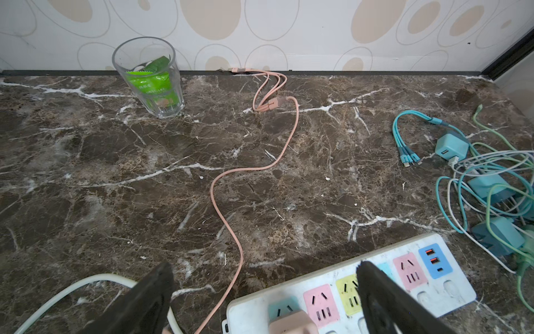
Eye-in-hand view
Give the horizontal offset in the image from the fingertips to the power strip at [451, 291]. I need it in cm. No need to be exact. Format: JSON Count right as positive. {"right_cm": 23}
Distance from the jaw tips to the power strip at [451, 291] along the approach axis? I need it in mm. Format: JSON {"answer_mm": 77}
